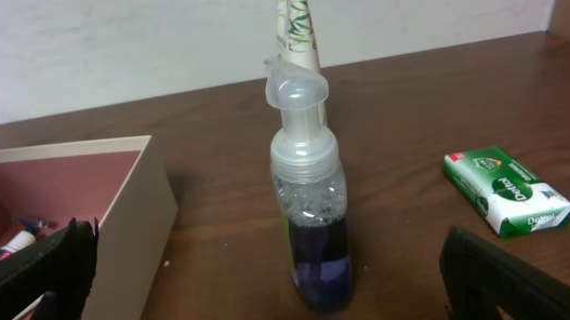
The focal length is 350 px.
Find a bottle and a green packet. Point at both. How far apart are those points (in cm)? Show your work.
Bottle: at (305, 159), depth ≈ 19.3 cm
Green packet: at (521, 207), depth ≈ 27.2 cm
Offset across the image ≈ 18.4 cm
Depth offset = 27.2 - 19.3 = 7.9 cm
Straight-line distance = sqrt(offset across the image^2 + depth offset^2) = sqrt(18.4^2 + 7.9^2) = 20.0 cm
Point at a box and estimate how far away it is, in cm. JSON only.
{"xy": [95, 178], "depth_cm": 35.4}
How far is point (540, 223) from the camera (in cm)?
27.0
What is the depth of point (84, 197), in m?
0.37
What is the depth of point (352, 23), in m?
0.57
